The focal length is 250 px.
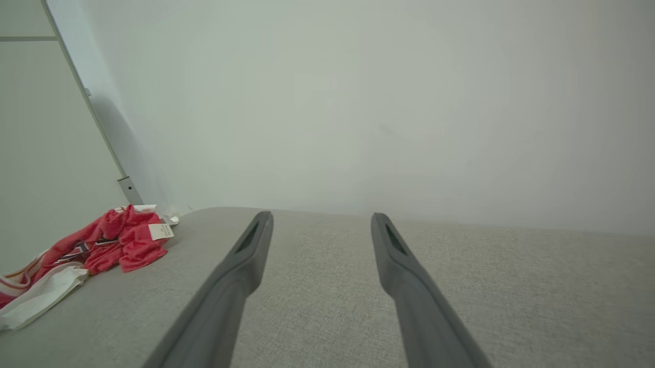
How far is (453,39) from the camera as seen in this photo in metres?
0.429

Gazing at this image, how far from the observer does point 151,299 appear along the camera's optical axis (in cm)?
27.2

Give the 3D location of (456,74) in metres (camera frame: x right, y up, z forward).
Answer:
(0.238, 0.199, 0.448)

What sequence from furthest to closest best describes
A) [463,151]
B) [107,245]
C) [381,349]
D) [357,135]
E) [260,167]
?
[260,167]
[357,135]
[463,151]
[107,245]
[381,349]

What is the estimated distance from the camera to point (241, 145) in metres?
0.768

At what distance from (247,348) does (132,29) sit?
1.010 metres

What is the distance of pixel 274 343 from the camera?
192mm

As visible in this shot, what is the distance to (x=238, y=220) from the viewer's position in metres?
0.436

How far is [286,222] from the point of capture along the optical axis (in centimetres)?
39.6

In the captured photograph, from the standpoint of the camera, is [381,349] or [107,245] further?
[107,245]

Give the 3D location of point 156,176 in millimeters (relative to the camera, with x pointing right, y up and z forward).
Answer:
(-738, 32, 1089)

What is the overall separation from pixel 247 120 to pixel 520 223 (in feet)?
2.333

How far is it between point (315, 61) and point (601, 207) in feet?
2.047

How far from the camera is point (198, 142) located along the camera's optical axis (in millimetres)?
856

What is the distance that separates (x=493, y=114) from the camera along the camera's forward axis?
17.64 inches

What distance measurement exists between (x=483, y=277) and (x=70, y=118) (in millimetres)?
1234

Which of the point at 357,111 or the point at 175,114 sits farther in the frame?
the point at 175,114

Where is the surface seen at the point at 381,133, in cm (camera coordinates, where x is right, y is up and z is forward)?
(12.6, 11.2, 55.6)

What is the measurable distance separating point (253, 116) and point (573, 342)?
2.362 feet

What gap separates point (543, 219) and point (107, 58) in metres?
1.404

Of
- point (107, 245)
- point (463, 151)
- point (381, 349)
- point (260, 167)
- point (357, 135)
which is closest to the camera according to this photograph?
point (381, 349)

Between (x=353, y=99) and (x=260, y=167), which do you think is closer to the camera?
(x=353, y=99)

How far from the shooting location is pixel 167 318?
9.43 inches
